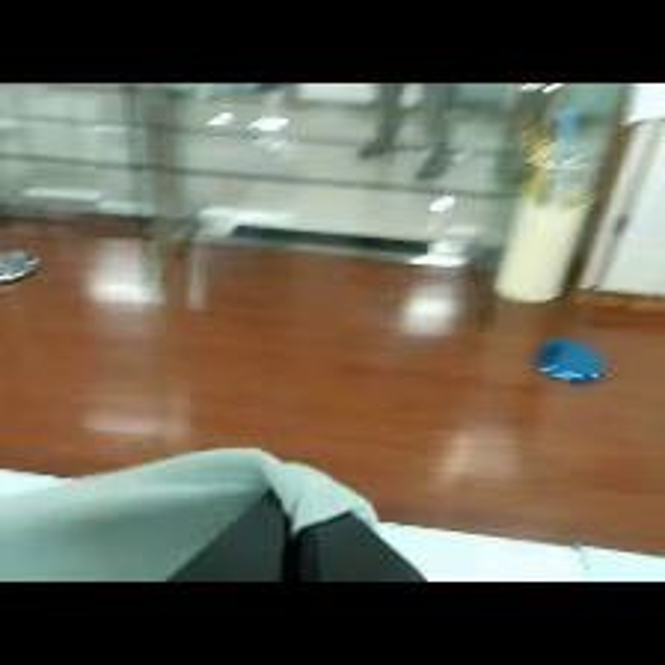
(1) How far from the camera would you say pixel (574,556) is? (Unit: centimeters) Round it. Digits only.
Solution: 89
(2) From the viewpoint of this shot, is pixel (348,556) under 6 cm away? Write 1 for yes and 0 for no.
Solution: 0
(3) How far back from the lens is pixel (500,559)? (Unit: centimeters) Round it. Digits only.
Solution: 89
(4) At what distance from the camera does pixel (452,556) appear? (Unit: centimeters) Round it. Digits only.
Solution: 89
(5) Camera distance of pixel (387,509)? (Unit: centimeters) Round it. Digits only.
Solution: 186
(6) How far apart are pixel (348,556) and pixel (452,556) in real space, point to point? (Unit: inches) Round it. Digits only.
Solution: 32
